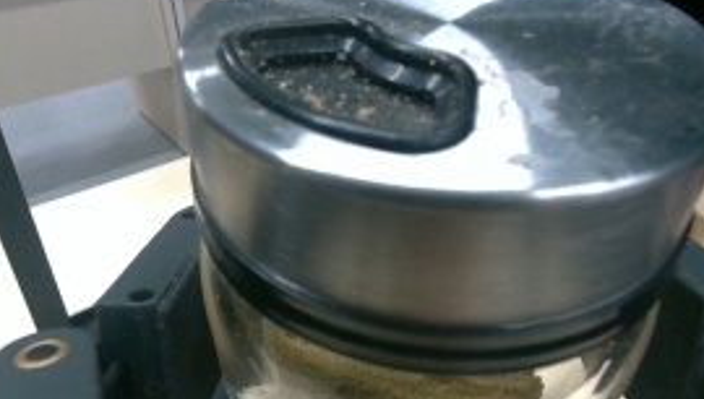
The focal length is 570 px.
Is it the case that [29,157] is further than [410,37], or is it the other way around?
[29,157]

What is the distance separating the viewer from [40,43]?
1.325 m

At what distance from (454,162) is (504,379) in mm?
25

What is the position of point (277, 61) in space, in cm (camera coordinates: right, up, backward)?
(-0.8, 1.5, -6.1)

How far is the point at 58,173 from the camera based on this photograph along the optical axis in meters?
1.765

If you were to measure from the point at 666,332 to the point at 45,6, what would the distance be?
1.503 metres

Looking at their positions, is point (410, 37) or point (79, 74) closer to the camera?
point (410, 37)

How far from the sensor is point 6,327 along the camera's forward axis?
12.33 inches

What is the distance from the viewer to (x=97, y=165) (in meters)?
1.803

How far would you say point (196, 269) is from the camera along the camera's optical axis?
8.0cm

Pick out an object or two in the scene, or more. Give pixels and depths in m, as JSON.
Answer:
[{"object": "steel lid", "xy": [449, 123], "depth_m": 0.053}]

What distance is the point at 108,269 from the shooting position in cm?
34.6

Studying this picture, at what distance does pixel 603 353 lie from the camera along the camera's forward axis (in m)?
0.062

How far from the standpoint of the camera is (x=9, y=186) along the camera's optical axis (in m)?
0.201

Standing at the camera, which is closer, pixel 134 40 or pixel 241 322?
pixel 241 322

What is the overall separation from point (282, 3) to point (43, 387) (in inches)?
2.02

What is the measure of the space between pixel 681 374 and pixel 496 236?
46mm

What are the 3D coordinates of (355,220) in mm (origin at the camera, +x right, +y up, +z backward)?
(0, -2, -49)
